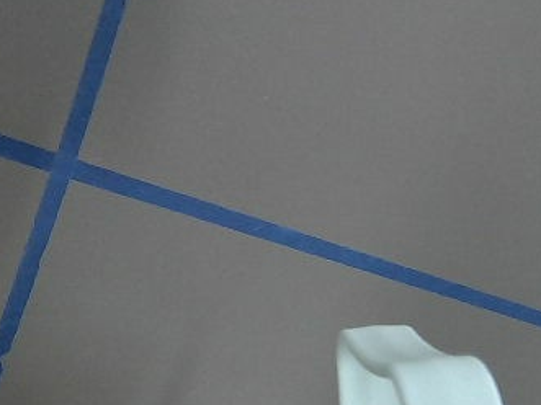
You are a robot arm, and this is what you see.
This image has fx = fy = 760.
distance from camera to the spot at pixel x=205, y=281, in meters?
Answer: Roughly 0.401 meters
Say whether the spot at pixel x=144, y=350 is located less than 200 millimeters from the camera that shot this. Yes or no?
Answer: No
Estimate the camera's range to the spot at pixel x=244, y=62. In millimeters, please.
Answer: Roughly 380 millimeters
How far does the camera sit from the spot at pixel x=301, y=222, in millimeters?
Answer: Roughly 415 millimeters
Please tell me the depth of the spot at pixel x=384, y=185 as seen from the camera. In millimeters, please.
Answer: Roughly 431 millimeters
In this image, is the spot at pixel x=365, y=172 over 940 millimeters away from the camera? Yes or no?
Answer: No
